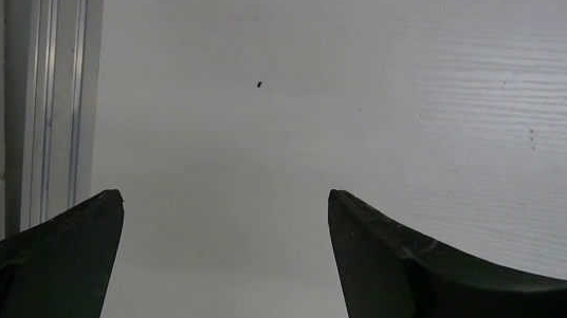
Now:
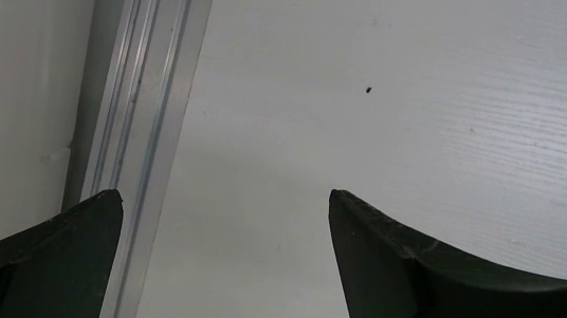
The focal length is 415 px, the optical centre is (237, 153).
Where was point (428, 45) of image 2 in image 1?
[307, 32]
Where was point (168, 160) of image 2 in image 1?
[89, 178]
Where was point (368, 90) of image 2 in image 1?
[259, 84]
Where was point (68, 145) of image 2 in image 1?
[0, 176]
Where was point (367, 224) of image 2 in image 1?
on the gripper
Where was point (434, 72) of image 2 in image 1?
[316, 58]
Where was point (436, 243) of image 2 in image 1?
on the gripper
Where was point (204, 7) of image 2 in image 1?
[98, 24]
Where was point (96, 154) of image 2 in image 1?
[26, 182]
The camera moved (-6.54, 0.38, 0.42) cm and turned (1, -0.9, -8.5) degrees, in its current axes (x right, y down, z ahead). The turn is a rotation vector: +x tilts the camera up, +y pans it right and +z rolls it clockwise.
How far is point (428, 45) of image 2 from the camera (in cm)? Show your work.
Same point in image 1: (307, 32)
Lens distortion: small
Corrected for the turn = (307, 32) rotated by (-1, 0.9, 8.5) degrees = (330, 52)
Parallax in x = 330 - 428 = -98 px
Pixels from centre = 330 - 237 = 93 px
Depth = (focal length · move right - pixels from centre · move ahead) / parallax = (415 · (-6.54) - 93 · 0.42) / (-98) = (-2714.1 - 39.06) / (-98) = -2753.16 / (-98) = 28.1 cm
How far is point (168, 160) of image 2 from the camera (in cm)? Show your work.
Same point in image 1: (89, 178)
Lens distortion: small
Corrected for the turn = (89, 178) rotated by (-1, 0.9, 8.5) degrees = (94, 164)
Parallax in x = 94 - 168 = -74 px
Pixels from centre = 94 - 237 = -143 px
Depth = (focal length · move right - pixels from centre · move ahead) / parallax = (415 · (-6.54) - (-143) · 0.42) / (-74) = (-2714.1 - (-60.06)) / (-74) = -2654.04 / (-74) = 35.9 cm
